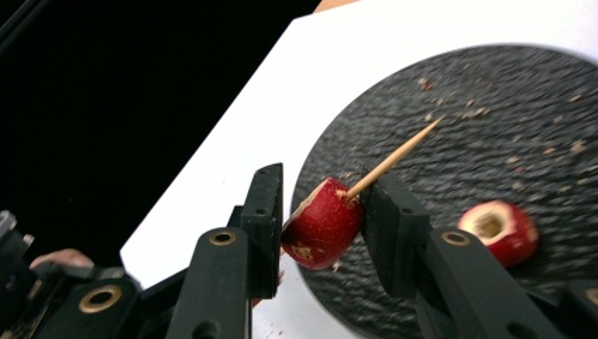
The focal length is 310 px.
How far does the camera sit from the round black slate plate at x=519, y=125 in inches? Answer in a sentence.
Looking through the camera, the round black slate plate at x=519, y=125 is about 6.9 inches away.

